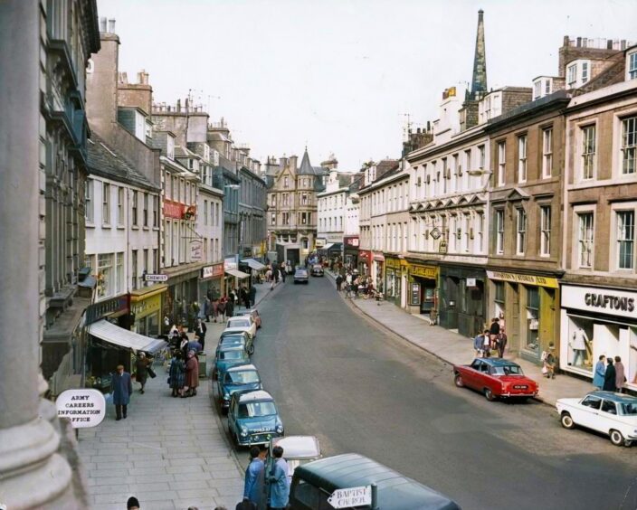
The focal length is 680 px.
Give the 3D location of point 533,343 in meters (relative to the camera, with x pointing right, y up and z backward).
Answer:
(9.65, -3.96, -30.50)

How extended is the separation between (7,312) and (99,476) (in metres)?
10.6

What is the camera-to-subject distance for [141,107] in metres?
40.0

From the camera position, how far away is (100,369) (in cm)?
2605

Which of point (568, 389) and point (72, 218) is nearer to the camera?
point (72, 218)

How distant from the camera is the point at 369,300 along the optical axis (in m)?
58.8

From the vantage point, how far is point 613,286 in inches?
957

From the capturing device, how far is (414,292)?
49.6 meters

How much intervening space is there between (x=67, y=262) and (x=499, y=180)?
22.6 metres

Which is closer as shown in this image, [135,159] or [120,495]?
[120,495]

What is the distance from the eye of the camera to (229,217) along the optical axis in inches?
2392

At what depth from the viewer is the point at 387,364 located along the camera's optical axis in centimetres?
2884

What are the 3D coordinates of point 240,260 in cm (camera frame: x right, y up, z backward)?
(-761, -57, -6606)

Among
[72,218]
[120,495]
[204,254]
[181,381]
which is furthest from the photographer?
[204,254]

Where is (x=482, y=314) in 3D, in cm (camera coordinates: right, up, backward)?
(861, -311, -3562)

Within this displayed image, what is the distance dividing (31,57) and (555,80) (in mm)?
29028

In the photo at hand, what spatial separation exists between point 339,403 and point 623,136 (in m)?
14.0

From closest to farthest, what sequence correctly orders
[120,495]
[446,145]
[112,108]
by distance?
[120,495] → [112,108] → [446,145]

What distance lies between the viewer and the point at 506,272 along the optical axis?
107ft

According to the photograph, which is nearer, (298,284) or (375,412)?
(375,412)

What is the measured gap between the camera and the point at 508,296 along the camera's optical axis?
32.6 m

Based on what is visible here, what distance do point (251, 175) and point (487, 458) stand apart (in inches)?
2456

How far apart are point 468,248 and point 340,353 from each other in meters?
10.9
